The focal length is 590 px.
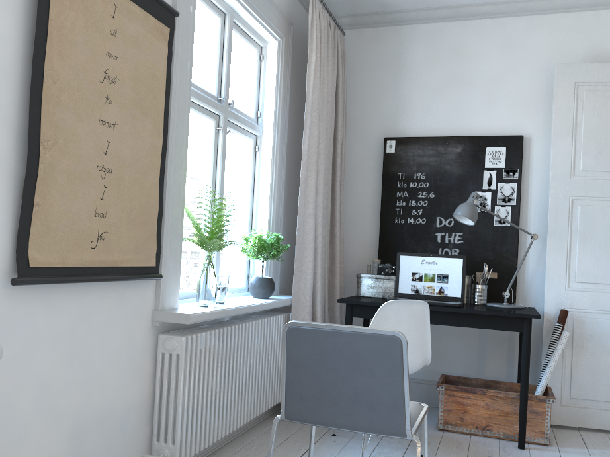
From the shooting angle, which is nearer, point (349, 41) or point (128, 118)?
point (128, 118)

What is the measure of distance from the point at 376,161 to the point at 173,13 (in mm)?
2229

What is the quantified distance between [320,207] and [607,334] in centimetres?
198

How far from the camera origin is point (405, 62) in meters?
4.35

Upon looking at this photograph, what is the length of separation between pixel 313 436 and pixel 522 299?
216cm

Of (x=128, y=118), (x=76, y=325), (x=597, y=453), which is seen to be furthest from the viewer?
(x=597, y=453)

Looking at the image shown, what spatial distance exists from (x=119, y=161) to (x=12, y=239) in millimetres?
535

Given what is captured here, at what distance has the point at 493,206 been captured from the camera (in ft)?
13.3

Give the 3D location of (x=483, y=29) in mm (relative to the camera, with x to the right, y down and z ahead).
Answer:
(1260, -1401, 4190)

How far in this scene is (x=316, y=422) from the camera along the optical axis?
2018mm

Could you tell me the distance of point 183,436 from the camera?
2460 mm

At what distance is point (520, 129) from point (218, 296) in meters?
2.46

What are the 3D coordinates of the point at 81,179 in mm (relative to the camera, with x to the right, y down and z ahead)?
(-750, -164, 1962)

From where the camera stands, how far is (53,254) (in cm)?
187

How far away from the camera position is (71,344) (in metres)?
2.00

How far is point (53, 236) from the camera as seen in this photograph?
1.87 m

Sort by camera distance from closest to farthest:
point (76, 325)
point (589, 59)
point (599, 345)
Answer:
point (76, 325) < point (599, 345) < point (589, 59)

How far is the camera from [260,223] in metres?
3.67

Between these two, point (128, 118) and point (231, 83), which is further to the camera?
point (231, 83)

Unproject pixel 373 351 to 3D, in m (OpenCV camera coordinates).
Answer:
(0.22, 0.40, 1.90)

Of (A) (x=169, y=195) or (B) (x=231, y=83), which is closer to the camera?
(A) (x=169, y=195)

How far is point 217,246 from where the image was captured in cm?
276

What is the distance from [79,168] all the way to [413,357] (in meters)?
1.91
